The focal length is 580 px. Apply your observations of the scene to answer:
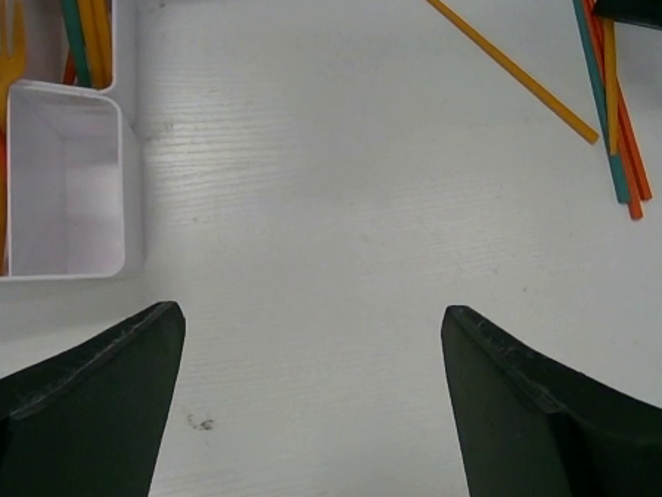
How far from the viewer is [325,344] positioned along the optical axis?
0.377 metres

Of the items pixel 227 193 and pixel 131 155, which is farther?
pixel 227 193

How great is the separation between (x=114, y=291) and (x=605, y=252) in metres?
0.339

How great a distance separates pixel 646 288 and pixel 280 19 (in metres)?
0.323

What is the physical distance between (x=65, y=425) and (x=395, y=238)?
317 mm

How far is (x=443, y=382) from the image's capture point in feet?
1.271

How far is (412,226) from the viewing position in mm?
393

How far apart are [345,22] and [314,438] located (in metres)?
0.281

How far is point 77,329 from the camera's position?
35.4 centimetres

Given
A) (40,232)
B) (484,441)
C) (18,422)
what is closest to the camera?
(18,422)

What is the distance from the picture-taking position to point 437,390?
0.386 metres

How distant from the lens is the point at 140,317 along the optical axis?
13.0cm

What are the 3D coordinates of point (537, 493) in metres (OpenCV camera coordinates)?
(0.029, 0.035, 0.081)

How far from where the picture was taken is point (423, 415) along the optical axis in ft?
1.258

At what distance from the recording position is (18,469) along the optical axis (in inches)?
2.91

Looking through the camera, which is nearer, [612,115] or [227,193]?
[227,193]

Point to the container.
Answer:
[118, 182]

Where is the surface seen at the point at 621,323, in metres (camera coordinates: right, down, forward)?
(0.209, 0.054, 0.411)
